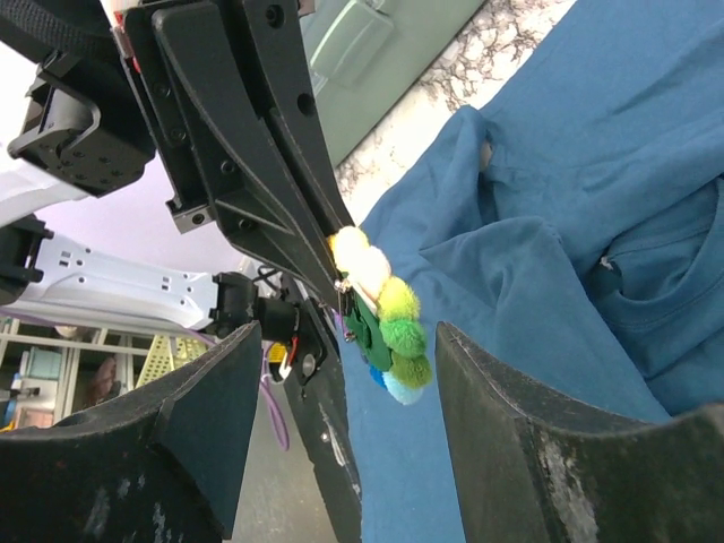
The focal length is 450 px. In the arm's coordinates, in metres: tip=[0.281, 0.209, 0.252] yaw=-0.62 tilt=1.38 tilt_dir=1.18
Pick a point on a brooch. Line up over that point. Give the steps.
Brooch: at (385, 320)
Going straight down, the gripper lands at: (381, 339)
Error right in the picture ~ 0.012 m
Error up in the picture ~ 0.002 m
Picture right, in the arm's axes = (cos(yaw), sin(yaw)) = (cos(-0.62), sin(-0.62)) = (0.814, -0.581)
Picture up, in the arm's axes = (-sin(yaw), cos(yaw)) = (0.581, 0.814)
Move = error right * picture right + error up * picture up = 0.012 * (0.814, -0.581) + 0.002 * (0.581, 0.814) = (0.011, -0.005) m
New position = tip + move = (0.281, 0.209) + (0.011, -0.005) = (0.292, 0.204) m
Distance to move = sqrt(0.011**2 + (-0.005)**2) = 0.012 m
Already lined up (within 0.02 m)? 0.012 < 0.02, so yes
